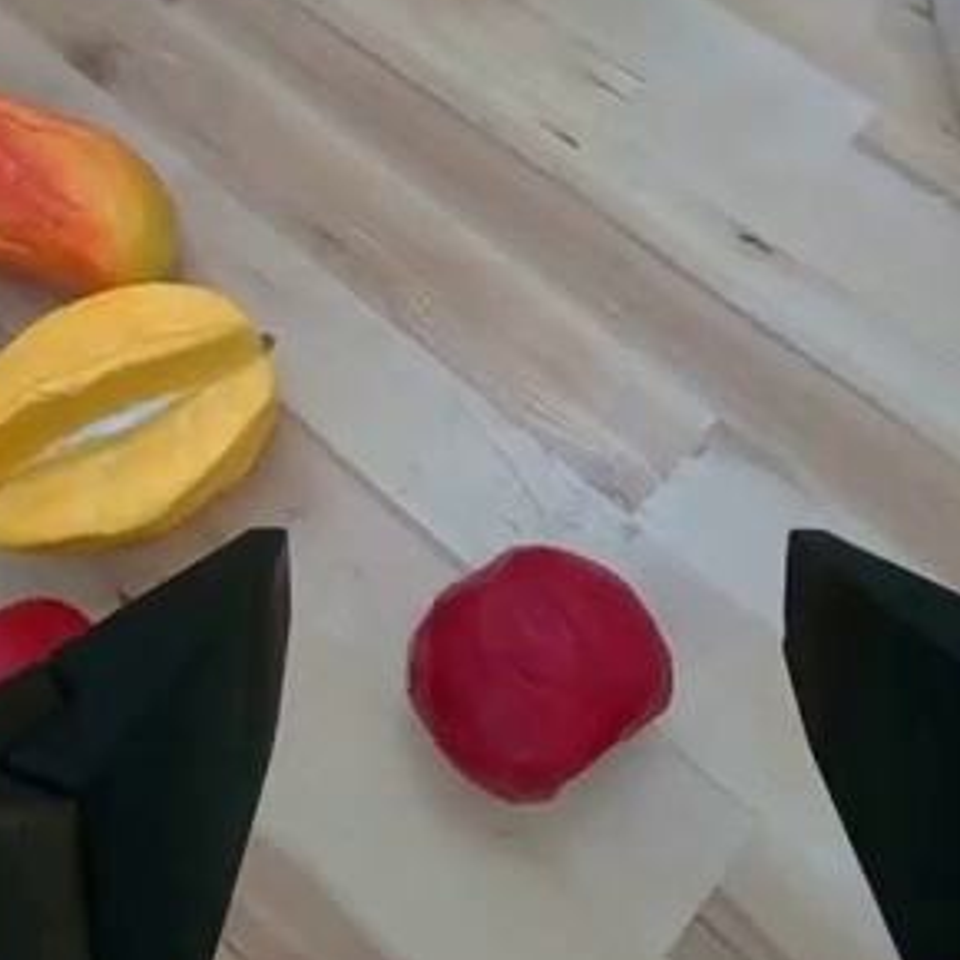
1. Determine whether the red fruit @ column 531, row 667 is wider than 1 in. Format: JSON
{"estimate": true}
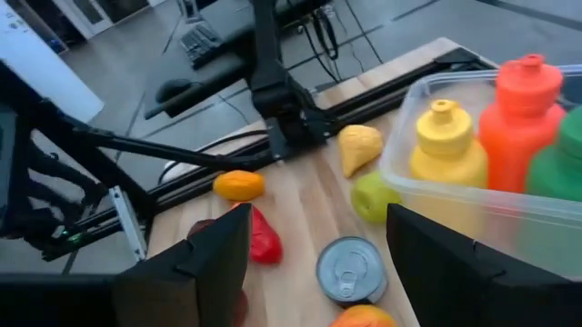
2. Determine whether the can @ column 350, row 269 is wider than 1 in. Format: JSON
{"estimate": true}
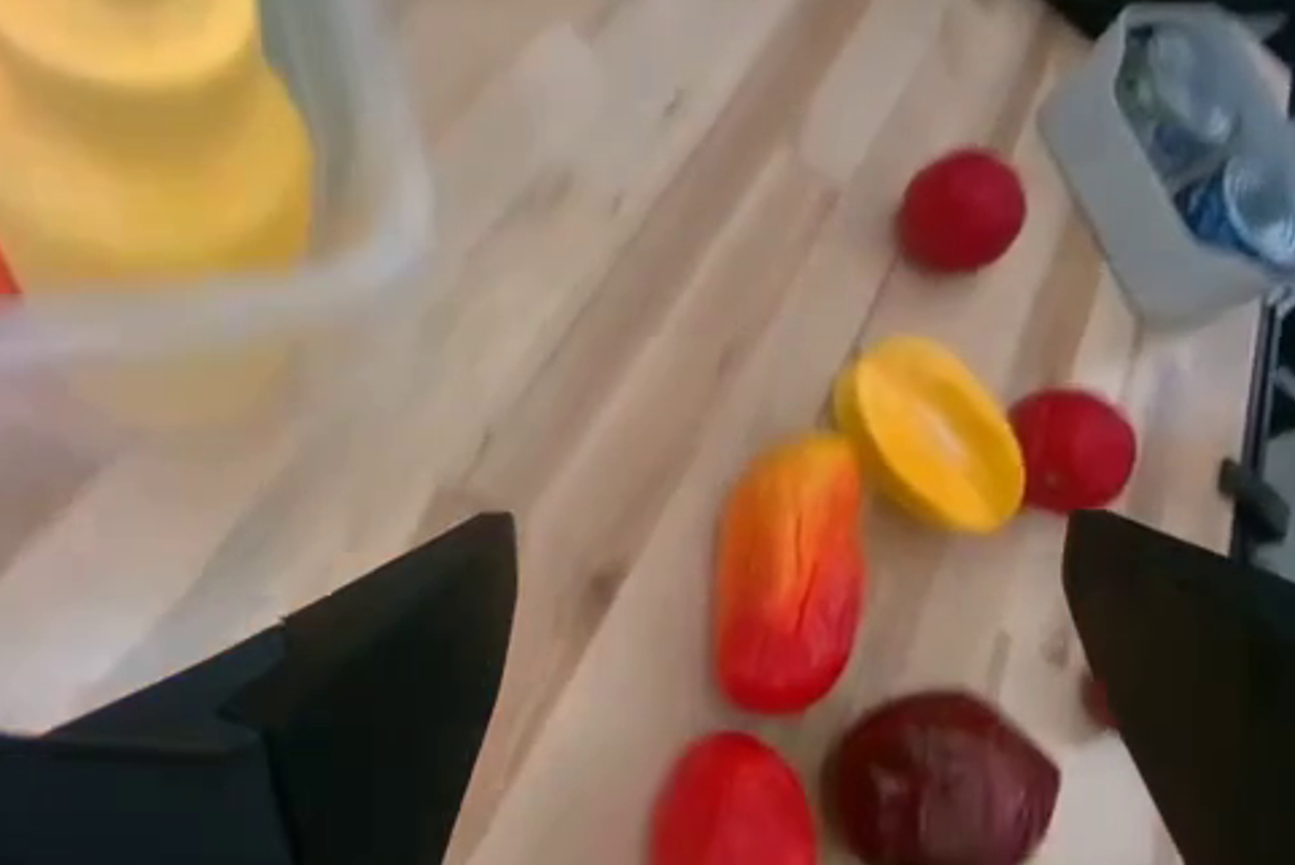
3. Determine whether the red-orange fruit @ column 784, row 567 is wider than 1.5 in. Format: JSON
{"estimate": true}
